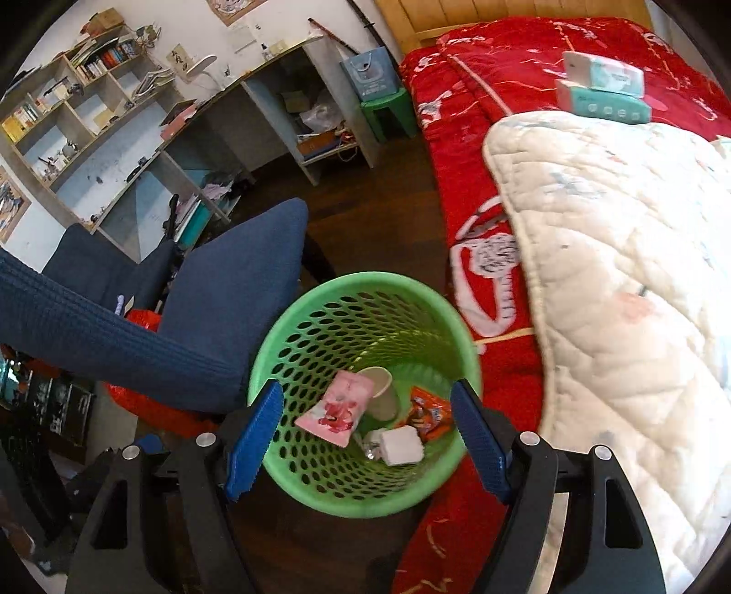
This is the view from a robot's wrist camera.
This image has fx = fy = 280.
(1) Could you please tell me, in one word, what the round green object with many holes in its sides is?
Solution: Basket
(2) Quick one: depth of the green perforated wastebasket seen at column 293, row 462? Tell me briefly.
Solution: About 30 cm.
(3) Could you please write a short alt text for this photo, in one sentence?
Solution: A robot gripper reaches over a green basket holding a few small items, beside a bed with red and white bedding.
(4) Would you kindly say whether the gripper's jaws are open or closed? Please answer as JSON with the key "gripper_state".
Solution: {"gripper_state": "open"}
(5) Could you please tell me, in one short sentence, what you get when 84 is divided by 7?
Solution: Dividing 84 by 7 gives 12.
